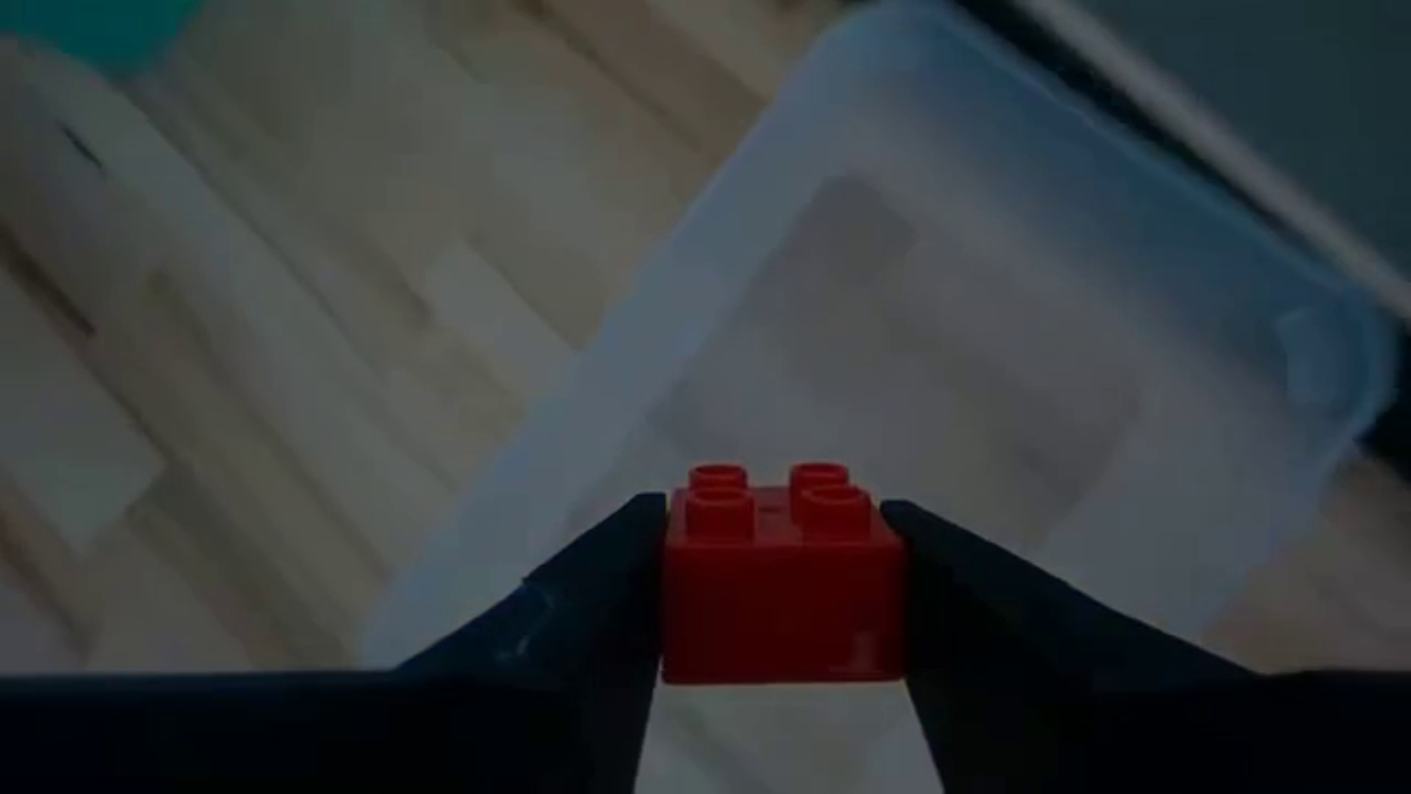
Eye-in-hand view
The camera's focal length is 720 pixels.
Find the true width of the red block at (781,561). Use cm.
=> 2.9
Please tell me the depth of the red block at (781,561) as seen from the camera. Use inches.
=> 3.4
